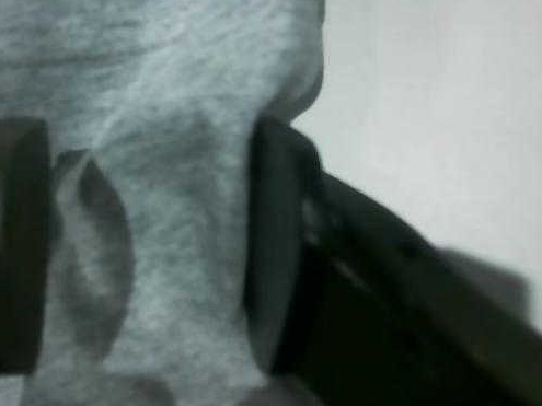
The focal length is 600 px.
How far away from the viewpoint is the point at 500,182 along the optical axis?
0.374ft

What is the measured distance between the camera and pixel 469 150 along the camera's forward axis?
0.377 feet

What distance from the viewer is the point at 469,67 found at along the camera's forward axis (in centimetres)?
11.6

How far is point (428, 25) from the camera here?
11.7cm

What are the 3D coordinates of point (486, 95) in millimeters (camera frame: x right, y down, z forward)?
(38, -19, 115)

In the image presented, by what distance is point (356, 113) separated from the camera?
0.12 meters

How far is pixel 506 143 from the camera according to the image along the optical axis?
0.11 m

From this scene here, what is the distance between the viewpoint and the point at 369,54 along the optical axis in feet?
0.39

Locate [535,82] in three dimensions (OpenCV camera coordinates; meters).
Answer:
(0.046, -0.021, 0.114)

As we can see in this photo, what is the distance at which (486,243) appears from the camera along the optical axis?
114mm

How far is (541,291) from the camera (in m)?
0.11
